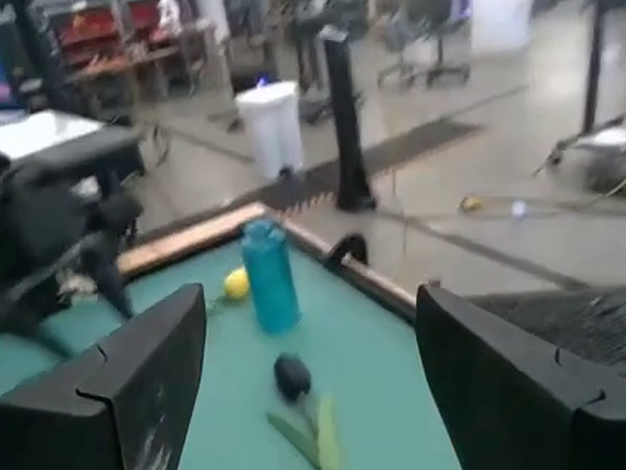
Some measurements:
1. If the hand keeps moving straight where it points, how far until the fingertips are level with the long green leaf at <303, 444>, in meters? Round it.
0.24 meters.
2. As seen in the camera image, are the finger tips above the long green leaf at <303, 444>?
Yes.
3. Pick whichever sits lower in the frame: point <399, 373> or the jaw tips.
Point <399, 373>.
